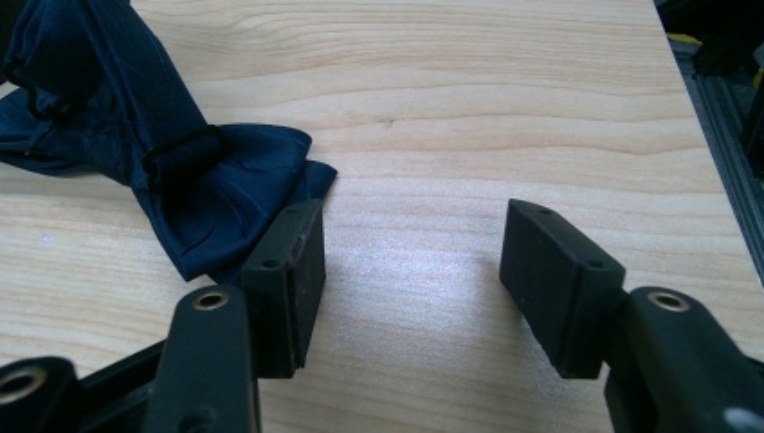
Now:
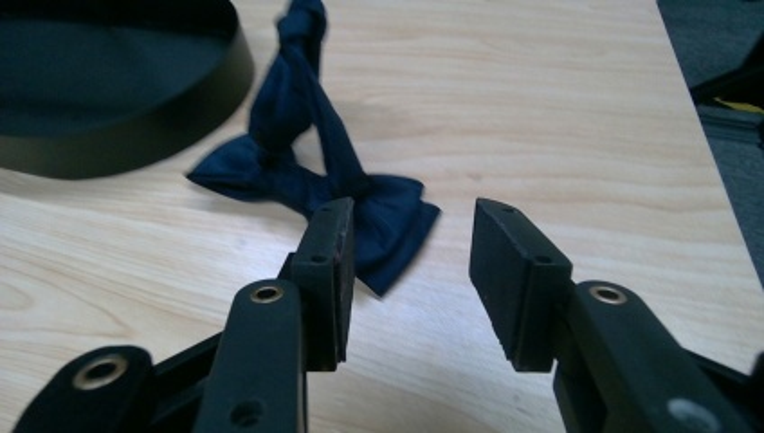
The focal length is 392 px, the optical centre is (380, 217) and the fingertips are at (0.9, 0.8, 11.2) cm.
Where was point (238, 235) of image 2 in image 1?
[43, 229]
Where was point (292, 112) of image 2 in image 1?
[65, 39]
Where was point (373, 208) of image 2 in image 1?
[228, 175]
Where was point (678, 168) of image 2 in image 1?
[644, 98]
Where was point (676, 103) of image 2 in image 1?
[639, 15]
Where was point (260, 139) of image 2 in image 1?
[31, 77]
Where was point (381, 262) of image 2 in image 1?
[241, 255]
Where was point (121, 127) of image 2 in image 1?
out of view
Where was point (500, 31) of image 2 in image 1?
out of view
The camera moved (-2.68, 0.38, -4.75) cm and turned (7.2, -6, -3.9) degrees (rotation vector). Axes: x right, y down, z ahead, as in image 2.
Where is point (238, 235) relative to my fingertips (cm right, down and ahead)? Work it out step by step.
Same point in image 1: (43, 229)
Lens distortion: small
Without the rotation = (43, 229) rotated by (-7.2, 6, 3.9) degrees = (105, 256)
Disparity in x = 105 - 238 = -133 px
Pixels from centre = 105 - 380 = -275 px
Depth = (focal length * move right - pixels from centre * move ahead) / disparity = (392 * (-2.68) - (-275) * (-4.75)) / (-133) = (-1050.56 - 1306.25) / (-133) = -2356.81 / (-133) = 17.7 cm
Right of the camera = (x - centre x) * depth / focal length = (238 - 380) * 17.7 / 392 = -6.4 cm
Down from the camera = (y - centre y) * depth / focal length = (235 - 217) * 17.7 / 392 = 0.8 cm
Offset = (right, down, depth) - fingertips = (-6.4, 0.8, 17.7) - (0.9, 0.8, 11.2) = (-7.3, 0.0, 6.5) cm
Would closing now pinch that exact spot? no
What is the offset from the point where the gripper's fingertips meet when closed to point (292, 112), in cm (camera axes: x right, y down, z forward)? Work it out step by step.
Same point in image 1: (65, 39)
Lens distortion: small
Without the rotation = (65, 39) rotated by (-7.2, 6, 3.9) degrees = (150, 89)
Disparity in x = 150 - 292 = -142 px
Pixels from centre = 150 - 380 = -230 px
Depth = (focal length * move right - pixels from centre * move ahead) / disparity = (392 * (-2.68) - (-230) * (-4.75)) / (-142) = (-1050.56 - 1092.5) / (-142) = -2143.06 / (-142) = 15.1 cm
Right of the camera = (x - centre x) * depth / focal length = (292 - 380) * 15.1 / 392 = -3.4 cm
Down from the camera = (y - centre y) * depth / focal length = (112 - 217) * 15.1 / 392 = -4.0 cm
Offset = (right, down, depth) - fingertips = (-3.4, -4.0, 15.1) - (0.9, 0.8, 11.2) = (-4.3, -4.8, 3.9) cm
Would closing now pinch that exact spot? no
